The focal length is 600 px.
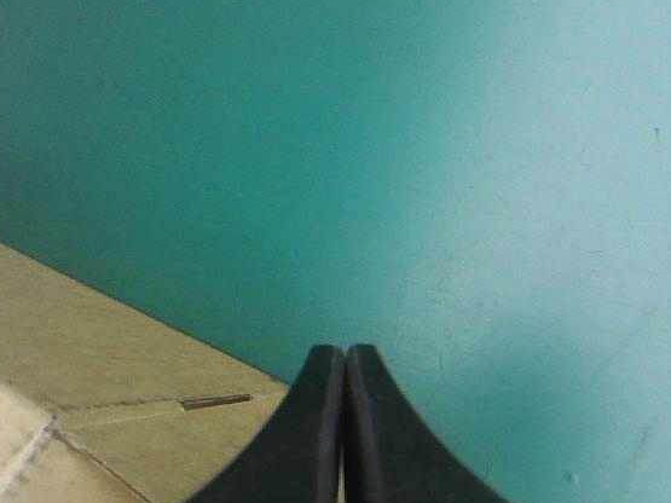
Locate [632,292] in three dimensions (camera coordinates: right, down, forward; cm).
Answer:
(14.3, 1.9, 28.9)

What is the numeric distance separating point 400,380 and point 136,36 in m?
0.28

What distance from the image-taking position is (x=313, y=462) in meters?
0.08

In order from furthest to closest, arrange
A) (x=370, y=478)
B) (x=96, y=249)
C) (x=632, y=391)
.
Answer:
(x=96, y=249)
(x=632, y=391)
(x=370, y=478)

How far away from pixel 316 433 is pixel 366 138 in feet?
0.90

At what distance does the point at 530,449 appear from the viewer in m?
0.29

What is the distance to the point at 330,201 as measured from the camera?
0.34 m

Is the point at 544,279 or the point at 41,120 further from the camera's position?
the point at 41,120

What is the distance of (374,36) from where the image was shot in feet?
1.15

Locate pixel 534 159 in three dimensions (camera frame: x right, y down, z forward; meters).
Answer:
(0.105, -0.049, 0.312)

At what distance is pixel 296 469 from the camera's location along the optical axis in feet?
0.25

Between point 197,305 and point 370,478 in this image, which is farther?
point 197,305

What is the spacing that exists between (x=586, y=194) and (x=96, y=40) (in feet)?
1.09

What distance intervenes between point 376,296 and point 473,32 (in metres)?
0.16

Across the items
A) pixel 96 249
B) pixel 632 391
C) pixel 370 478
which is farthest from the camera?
pixel 96 249

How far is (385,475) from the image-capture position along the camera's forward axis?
7.5 cm

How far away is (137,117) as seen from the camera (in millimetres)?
390

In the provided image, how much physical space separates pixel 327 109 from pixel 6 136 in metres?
0.23

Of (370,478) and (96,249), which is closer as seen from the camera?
(370,478)

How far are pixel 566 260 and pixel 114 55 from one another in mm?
317

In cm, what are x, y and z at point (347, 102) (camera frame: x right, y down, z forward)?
(0.7, -8.8, 35.0)

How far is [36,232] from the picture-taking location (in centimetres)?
39.6

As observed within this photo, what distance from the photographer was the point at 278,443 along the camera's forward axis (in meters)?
0.08
